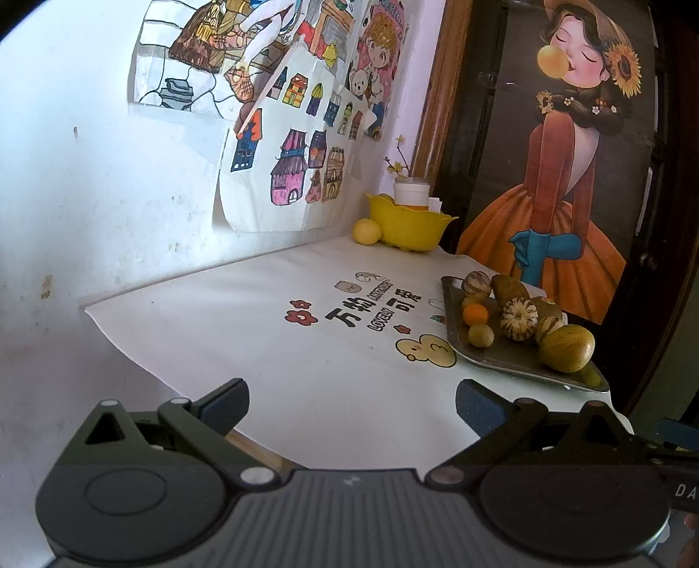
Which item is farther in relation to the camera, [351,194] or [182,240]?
[351,194]

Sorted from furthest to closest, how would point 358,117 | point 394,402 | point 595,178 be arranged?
point 595,178 > point 358,117 > point 394,402

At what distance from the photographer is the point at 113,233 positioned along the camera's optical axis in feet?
0.727

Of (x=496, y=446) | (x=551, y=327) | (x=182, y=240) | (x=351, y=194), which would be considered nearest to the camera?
(x=496, y=446)

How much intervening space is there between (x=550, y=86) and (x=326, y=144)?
85.3 cm

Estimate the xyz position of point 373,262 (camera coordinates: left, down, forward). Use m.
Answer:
(-0.038, -0.068, 0.566)

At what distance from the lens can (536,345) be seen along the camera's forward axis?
372 millimetres

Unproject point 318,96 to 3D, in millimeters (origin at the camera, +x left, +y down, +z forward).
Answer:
(49, -302, 408)

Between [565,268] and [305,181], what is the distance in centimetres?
88.9

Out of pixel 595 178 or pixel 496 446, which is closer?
pixel 496 446

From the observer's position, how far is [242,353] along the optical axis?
0.231m

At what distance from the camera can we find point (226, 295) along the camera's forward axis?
30.6cm

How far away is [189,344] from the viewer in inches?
8.63

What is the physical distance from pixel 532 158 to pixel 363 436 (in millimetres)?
1020

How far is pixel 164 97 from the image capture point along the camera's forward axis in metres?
0.210

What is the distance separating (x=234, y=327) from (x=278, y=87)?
293mm

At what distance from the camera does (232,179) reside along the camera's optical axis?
1.112 ft

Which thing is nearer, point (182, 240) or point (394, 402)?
point (394, 402)

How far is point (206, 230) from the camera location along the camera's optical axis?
334 mm

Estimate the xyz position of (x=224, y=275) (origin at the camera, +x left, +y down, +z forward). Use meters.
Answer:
(0.143, -0.029, 0.345)

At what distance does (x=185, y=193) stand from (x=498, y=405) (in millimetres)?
323

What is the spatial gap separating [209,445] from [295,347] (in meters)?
0.194

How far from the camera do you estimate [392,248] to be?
69.9 cm
